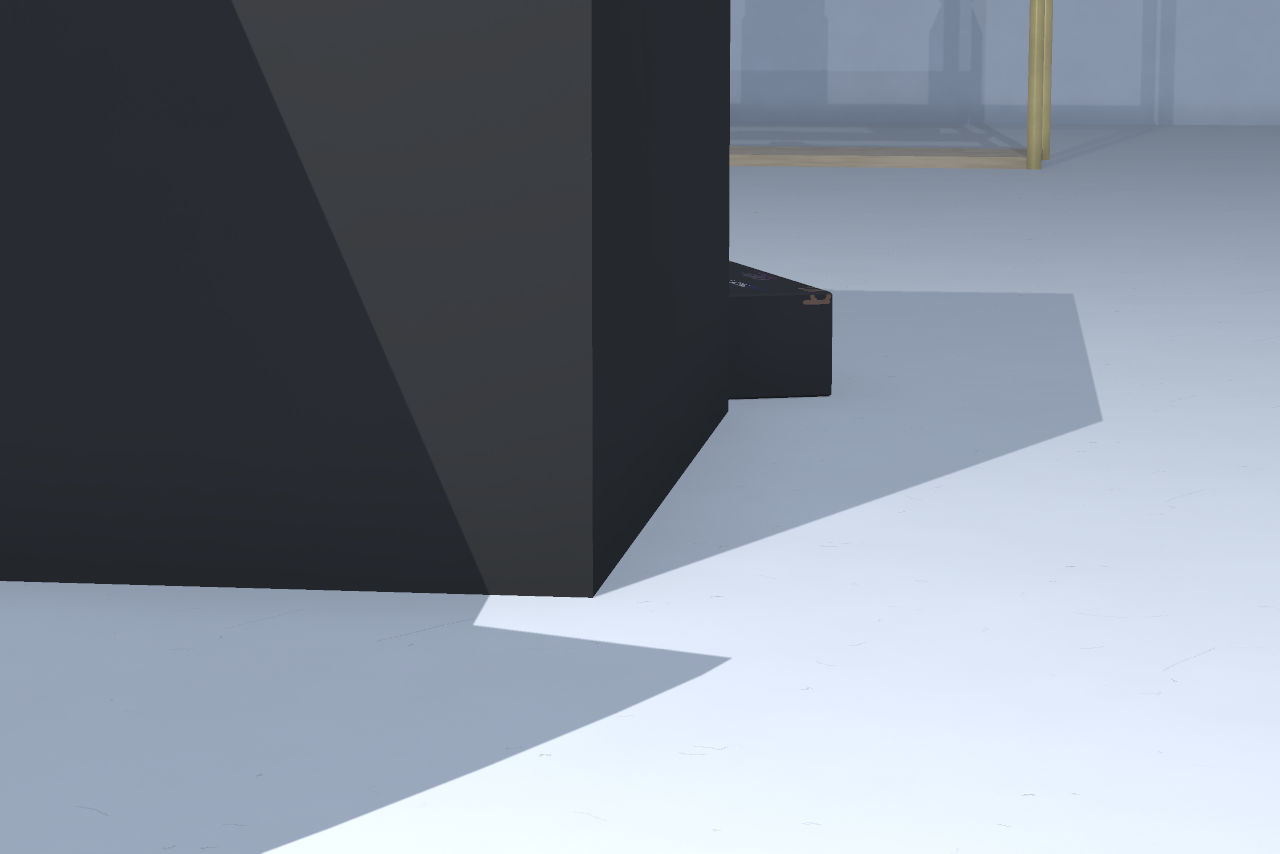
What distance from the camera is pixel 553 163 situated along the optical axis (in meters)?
0.598

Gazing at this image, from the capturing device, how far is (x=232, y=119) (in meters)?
0.606

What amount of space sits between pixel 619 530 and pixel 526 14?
13.0 cm

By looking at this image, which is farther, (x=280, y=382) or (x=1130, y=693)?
(x=280, y=382)

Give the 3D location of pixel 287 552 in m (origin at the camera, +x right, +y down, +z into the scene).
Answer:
(-0.080, 0.029, 0.619)

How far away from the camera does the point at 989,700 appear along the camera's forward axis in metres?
0.518

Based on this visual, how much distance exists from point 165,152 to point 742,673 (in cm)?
18.2

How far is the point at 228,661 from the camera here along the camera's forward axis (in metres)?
0.550

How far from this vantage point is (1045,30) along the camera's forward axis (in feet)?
8.374

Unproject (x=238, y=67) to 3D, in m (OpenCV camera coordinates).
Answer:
(-0.089, -0.080, 0.604)

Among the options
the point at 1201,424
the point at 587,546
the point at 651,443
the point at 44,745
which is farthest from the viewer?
the point at 1201,424

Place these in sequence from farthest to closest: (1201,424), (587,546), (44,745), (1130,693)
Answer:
(1201,424) → (587,546) → (1130,693) → (44,745)

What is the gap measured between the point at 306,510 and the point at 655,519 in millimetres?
121

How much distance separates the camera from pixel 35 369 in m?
0.621

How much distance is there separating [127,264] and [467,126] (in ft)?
0.278

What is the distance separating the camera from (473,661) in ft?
1.804

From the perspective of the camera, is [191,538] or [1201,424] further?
[1201,424]

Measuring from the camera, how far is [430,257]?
1.983ft

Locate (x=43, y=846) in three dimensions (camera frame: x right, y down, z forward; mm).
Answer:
(-94, 66, 426)

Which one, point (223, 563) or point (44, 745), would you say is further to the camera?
point (223, 563)

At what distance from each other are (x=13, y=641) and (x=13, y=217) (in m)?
0.105

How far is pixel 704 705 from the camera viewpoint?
514mm
